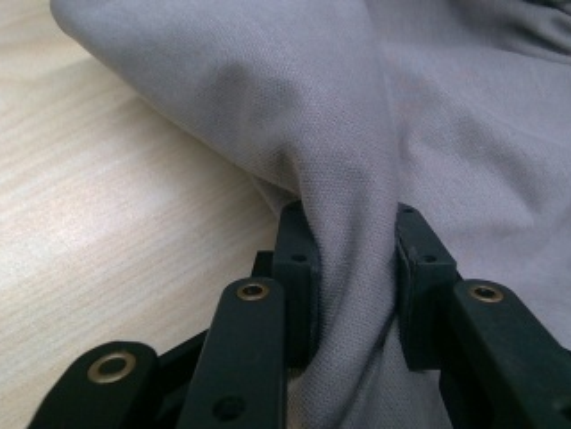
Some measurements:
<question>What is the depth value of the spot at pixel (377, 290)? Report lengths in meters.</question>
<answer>0.08</answer>
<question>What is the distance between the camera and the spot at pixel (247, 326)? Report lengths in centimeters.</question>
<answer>6</answer>
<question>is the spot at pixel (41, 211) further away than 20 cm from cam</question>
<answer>No.</answer>
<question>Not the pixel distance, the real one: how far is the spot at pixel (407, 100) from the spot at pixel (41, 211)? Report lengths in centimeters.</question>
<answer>13</answer>
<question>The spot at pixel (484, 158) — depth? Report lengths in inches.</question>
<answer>5</answer>
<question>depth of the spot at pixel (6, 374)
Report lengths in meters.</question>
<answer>0.12</answer>
